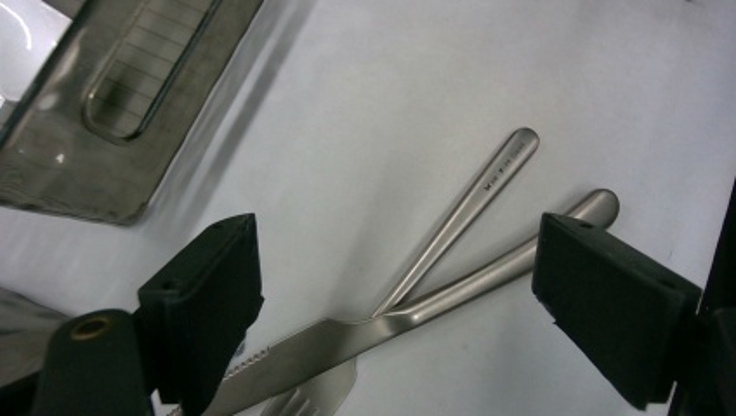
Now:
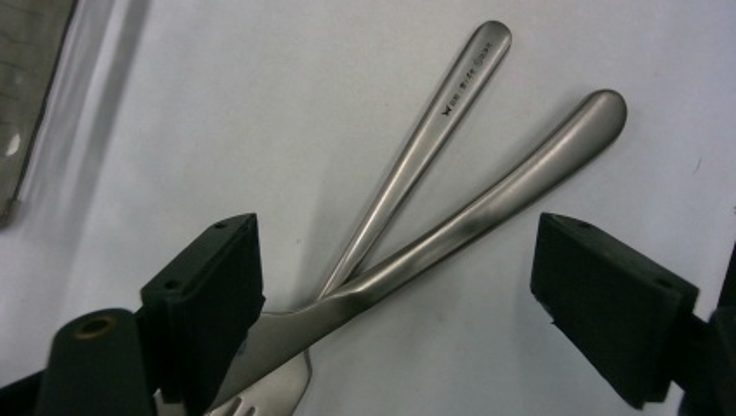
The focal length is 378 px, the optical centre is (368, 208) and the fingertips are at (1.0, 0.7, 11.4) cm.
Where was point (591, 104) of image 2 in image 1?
[593, 198]
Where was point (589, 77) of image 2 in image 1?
[592, 178]
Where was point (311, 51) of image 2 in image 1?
[391, 128]
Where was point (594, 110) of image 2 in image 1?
[595, 202]
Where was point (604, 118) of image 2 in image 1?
[603, 210]
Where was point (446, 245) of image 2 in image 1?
[478, 287]
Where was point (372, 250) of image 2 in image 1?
[420, 283]
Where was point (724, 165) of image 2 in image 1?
[688, 257]
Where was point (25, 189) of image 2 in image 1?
[153, 197]
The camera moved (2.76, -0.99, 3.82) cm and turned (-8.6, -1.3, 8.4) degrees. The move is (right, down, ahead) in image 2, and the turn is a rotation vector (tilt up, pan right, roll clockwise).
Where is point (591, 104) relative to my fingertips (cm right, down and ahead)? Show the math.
In image 1: (593, 198)
Lens distortion: small, but the parallax is too slight for a reliable depth
Depth by eye ≈ 12.3 cm
Right of the camera = (x − centre x) × depth ÷ focal length = (591 − 368) × 12.3 ÷ 378 = 7.3 cm
Down from the camera = (y − centre y) × depth ÷ focal length = (104 − 208) × 12.3 ÷ 378 = -3.4 cm
From the fingertips = (right, down, depth) − fingertips = (7.3, -3.4, 12.3) − (1.0, 0.7, 11.4) = (6.3, -4.1, 0.9) cm
Between the fingers? no
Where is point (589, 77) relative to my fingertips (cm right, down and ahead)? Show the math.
In image 1: (592, 178)
Lens distortion: small, but the parallax is too slight for a reliable depth
Depth by eye ≈ 12.9 cm
Right of the camera = (x − centre x) × depth ÷ focal length = (589 − 368) × 12.9 ÷ 378 = 7.5 cm
Down from the camera = (y − centre y) × depth ÷ focal length = (77 − 208) × 12.9 ÷ 378 = -4.5 cm
From the fingertips = (right, down, depth) − fingertips = (7.5, -4.5, 12.9) − (1.0, 0.7, 11.4) = (6.5, -5.2, 1.5) cm
Between the fingers? no
